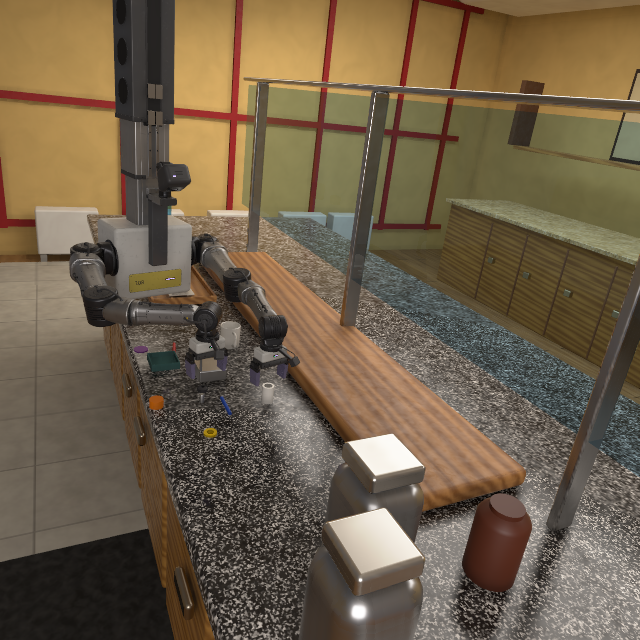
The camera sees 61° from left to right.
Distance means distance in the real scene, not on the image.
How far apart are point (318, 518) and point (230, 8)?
5893mm

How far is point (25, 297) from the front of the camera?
473.4 cm

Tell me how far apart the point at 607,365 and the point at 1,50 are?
5903 mm

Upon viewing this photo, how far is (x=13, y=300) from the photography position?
4.645m

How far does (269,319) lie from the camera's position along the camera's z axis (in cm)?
162.2

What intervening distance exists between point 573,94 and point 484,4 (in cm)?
150.1

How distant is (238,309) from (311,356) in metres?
0.615

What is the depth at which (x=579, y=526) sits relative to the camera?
4.674 feet

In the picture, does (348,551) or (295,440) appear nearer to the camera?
(348,551)

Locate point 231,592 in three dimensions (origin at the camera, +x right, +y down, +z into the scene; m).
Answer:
(-0.183, 0.564, 1.118)

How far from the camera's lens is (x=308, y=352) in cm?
207.3

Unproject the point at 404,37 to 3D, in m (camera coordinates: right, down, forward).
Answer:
(1.047, -3.501, 6.690)

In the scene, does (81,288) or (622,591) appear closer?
(622,591)

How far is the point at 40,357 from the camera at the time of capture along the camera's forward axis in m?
3.794

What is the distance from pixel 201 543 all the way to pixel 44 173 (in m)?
5.469

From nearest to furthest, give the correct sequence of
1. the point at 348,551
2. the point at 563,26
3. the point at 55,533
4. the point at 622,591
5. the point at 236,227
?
the point at 348,551 → the point at 622,591 → the point at 55,533 → the point at 236,227 → the point at 563,26

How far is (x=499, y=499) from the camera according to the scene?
3.920 feet

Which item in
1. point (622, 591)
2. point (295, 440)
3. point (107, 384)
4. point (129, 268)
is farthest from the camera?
point (107, 384)

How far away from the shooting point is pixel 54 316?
4.441 meters

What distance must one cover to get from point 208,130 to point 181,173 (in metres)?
4.722

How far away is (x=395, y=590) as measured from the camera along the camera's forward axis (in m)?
0.791

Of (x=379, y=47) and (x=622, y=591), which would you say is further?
(x=379, y=47)

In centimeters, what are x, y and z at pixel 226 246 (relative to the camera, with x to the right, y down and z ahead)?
(-61.4, -48.3, 354.5)
